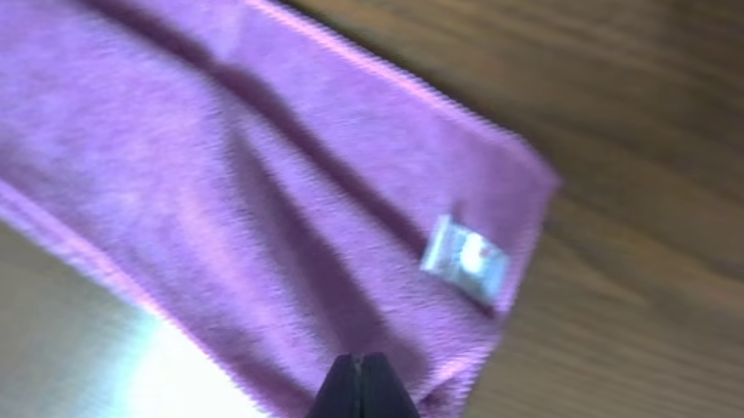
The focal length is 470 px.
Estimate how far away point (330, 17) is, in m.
0.175
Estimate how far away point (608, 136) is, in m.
0.167
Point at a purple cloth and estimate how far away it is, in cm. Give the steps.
Pixel: (221, 158)
Endpoints: (123, 294), (283, 7)
Apparent size = sqrt((283 - 123)**2 + (294 - 7)**2) = 329 px
Real size ~ 13.1 cm
Depth = focal length * real size / apparent size = 470 * 13.1 / 329 = 18.7 cm
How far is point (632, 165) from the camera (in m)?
0.167
